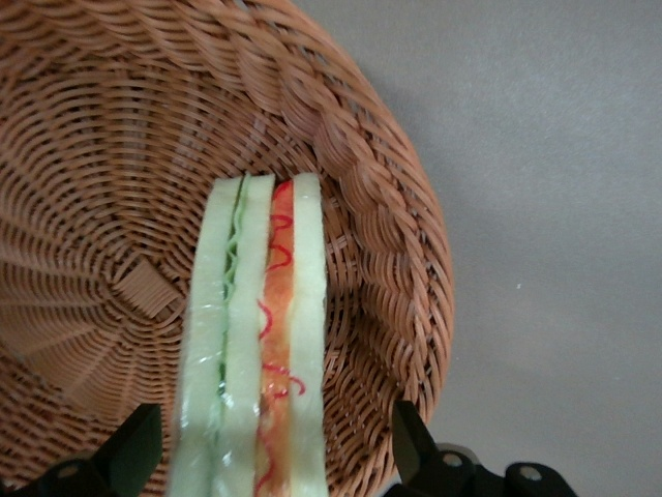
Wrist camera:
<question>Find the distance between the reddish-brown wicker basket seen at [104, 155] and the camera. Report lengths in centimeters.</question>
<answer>roughly 18.6 centimeters</answer>
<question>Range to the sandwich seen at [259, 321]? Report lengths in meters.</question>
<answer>roughly 0.140 meters</answer>
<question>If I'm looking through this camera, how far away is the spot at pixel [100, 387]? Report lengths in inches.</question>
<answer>roughly 9.2 inches</answer>
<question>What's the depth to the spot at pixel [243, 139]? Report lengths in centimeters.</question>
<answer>roughly 17.5 centimeters</answer>
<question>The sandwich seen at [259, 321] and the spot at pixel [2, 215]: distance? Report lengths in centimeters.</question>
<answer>roughly 16.0 centimeters</answer>
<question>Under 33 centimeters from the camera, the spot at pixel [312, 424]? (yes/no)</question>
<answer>yes</answer>
